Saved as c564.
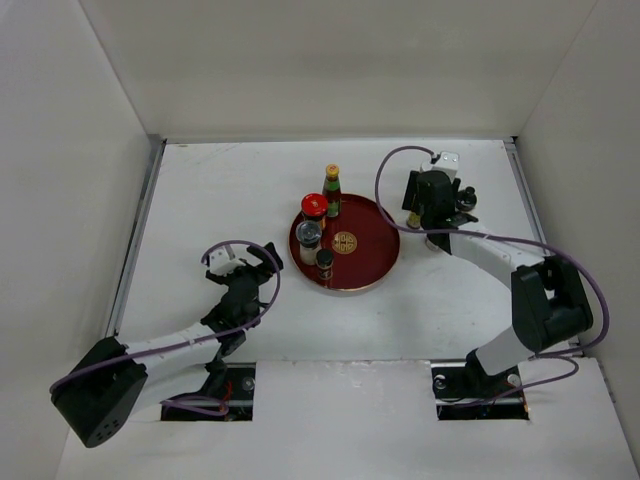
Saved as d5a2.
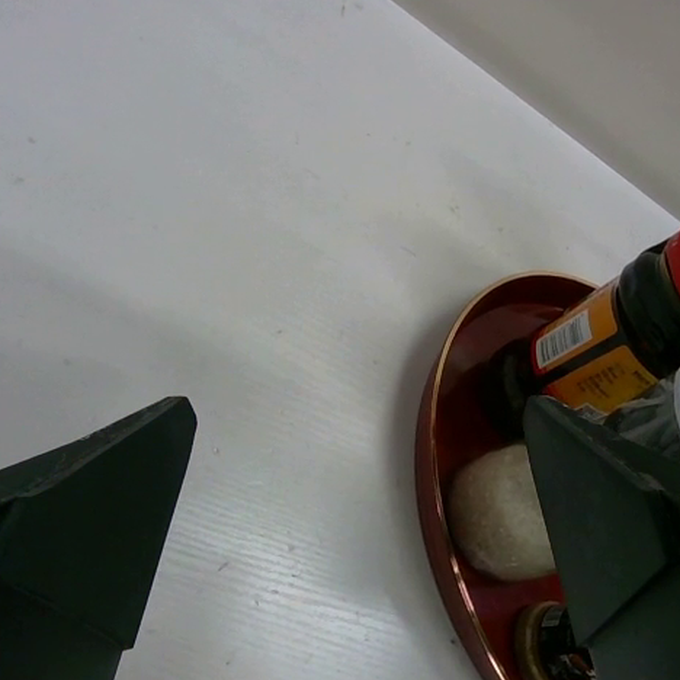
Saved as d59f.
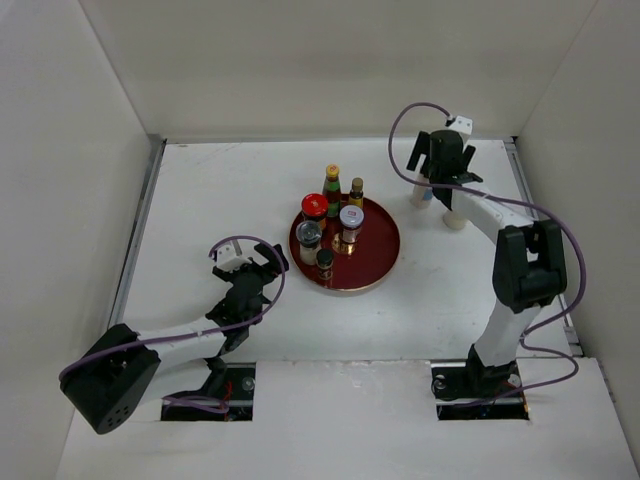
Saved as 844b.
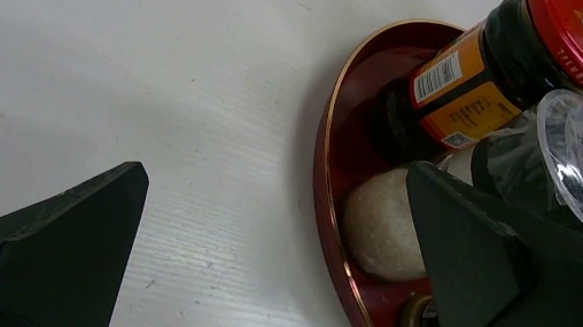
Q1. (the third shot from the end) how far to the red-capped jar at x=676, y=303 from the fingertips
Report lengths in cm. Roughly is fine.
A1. 15

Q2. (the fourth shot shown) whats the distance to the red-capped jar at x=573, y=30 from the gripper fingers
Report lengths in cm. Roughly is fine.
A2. 16

